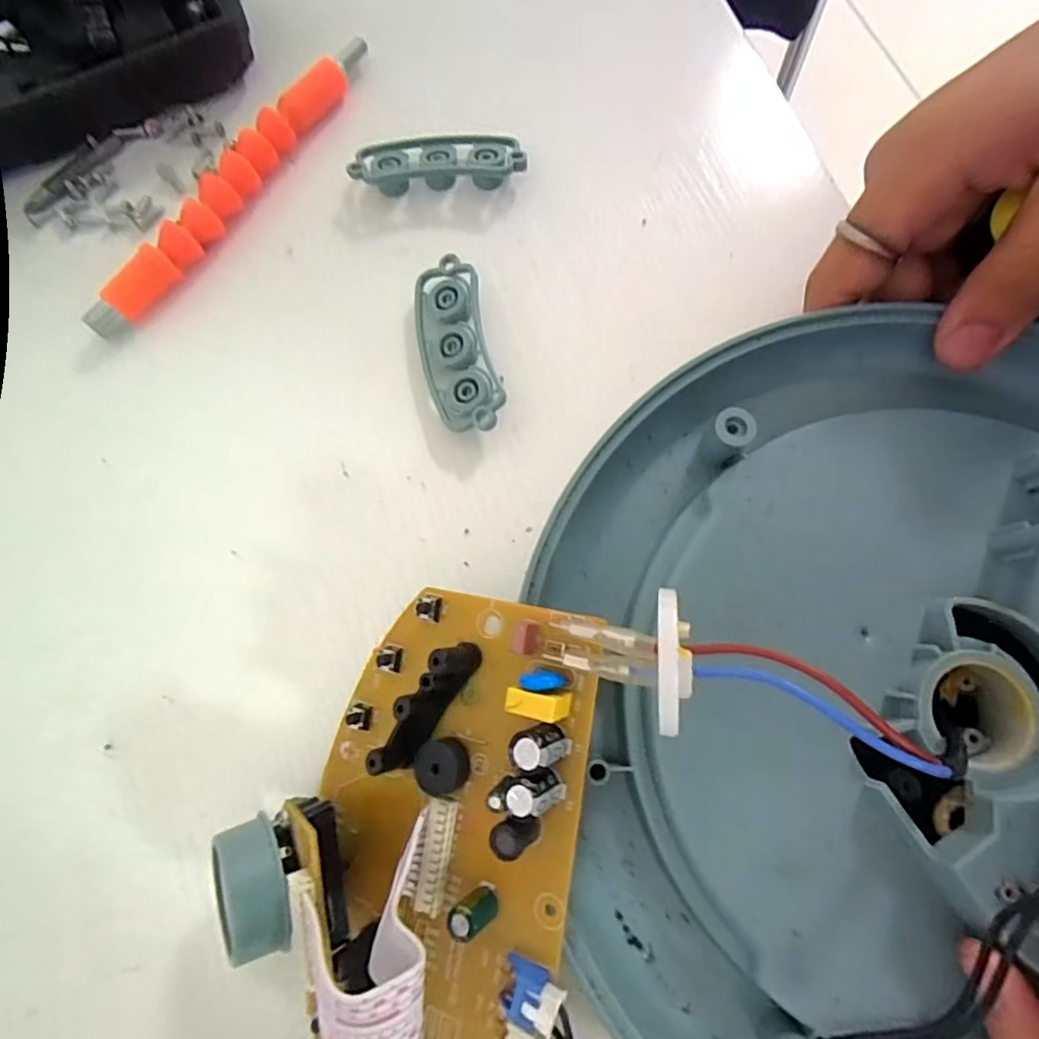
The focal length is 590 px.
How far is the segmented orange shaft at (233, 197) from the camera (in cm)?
24.0
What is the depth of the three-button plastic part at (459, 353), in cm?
22.3
